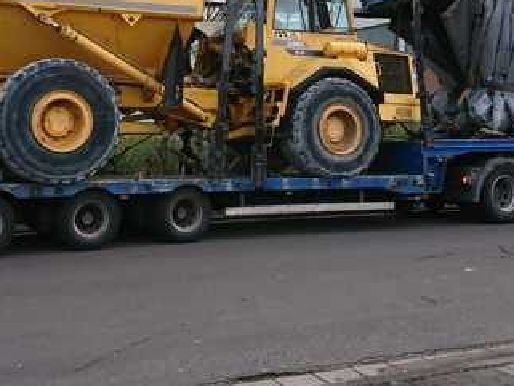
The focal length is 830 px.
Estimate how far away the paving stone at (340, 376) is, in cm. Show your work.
Edge pixels: (320, 380), (359, 372)
Actual span ≈ 24.4 cm
Apparent span = √((359 − 320)² + (380 − 372)²) = 40 px
Depth = focal length × actual span / apparent span = 830 × 24.4 / 40 = 506.3 cm
